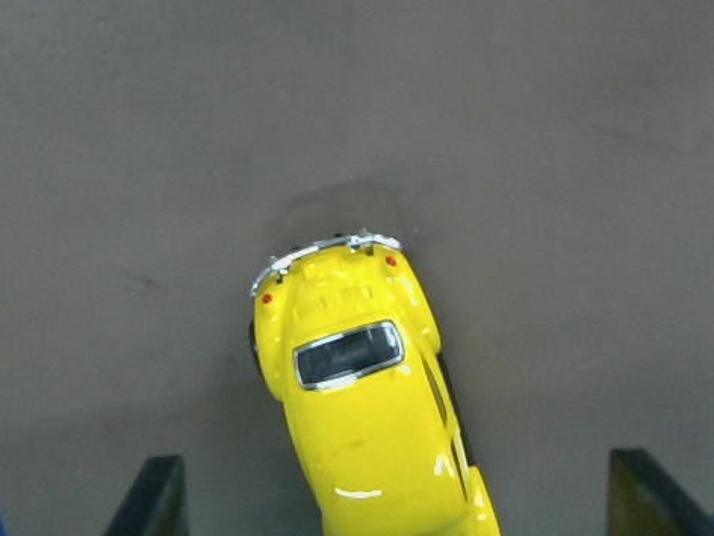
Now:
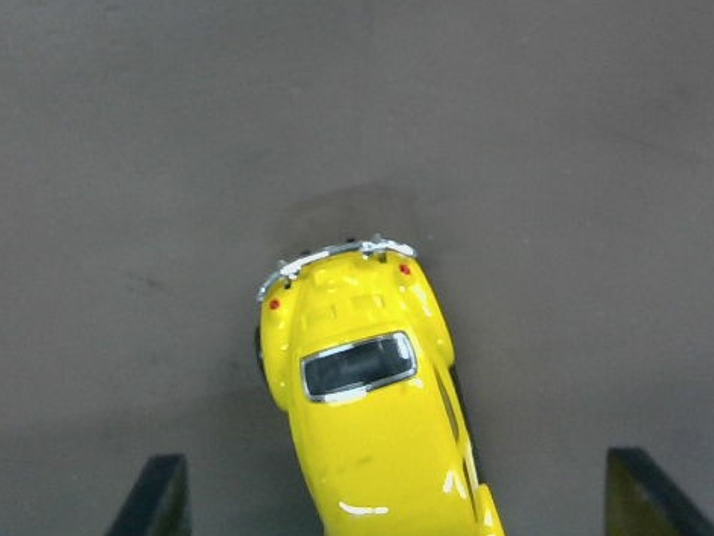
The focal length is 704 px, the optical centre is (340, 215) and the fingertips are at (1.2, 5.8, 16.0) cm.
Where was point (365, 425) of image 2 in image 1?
[356, 411]
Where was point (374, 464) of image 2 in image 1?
[366, 447]
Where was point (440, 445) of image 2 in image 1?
[429, 429]
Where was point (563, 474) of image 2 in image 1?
[551, 456]
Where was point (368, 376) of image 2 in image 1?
[358, 364]
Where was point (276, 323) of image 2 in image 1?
[269, 316]
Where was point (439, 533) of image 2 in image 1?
[430, 513]
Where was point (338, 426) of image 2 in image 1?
[330, 412]
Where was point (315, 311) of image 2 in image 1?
[306, 303]
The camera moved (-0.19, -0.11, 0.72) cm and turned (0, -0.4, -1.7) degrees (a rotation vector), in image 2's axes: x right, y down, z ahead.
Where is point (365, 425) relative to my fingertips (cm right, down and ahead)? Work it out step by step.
Same point in image 1: (356, 411)
Lens distortion: small
With the camera's turn undone = (356, 411) rotated by (0, 0.4, 1.7) degrees = (355, 411)
Parallax in y = 411 - 425 = -14 px
Pixels from centre = 411 - 215 = 196 px
Depth = (focal length * move down - pixels from centre * move ahead) / parallax = (704 * (-0.11) - 196 * 0.72) / (-14) = (-77.44 - 141.12) / (-14) = -218.56 / (-14) = 15.6 cm
Right of the camera = (x - centre x) * depth / focal length = (365 - 340) * 15.6 / 704 = 0.6 cm
Down from the camera = (y - centre y) * depth / focal length = (425 - 215) * 15.6 / 704 = 4.7 cm
From the fingertips = (right, down, depth) - fingertips = (0.6, 4.7, 15.6) - (1.2, 5.8, 16.0) = (-0.6, -1.1, -0.4) cm
If I closed now, would that point be between the fingertips? maybe
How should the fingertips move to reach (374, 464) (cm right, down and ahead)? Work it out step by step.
Same point in image 1: (366, 447)
Lens distortion: small
With the camera's turn undone = (366, 447) rotated by (0, 0.4, 1.7) degrees = (364, 448)
Parallax in y = 448 - 464 = -16 px
Pixels from centre = 448 - 215 = 233 px
Depth = (focal length * move down - pixels from centre * move ahead) / parallax = (704 * (-0.11) - 233 * 0.72) / (-16) = (-77.44 - 167.76) / (-16) = -245.2 / (-16) = 15.3 cm
Right of the camera = (x - centre x) * depth / focal length = (374 - 340) * 15.3 / 704 = 0.7 cm
Down from the camera = (y - centre y) * depth / focal length = (464 - 215) * 15.3 / 704 = 5.4 cm
From the fingertips = (right, down, depth) - fingertips = (0.7, 5.4, 15.3) - (1.2, 5.8, 16.0) = (-0.5, -0.4, -0.7) cm
If I closed now, would that point be between the fingertips? yes
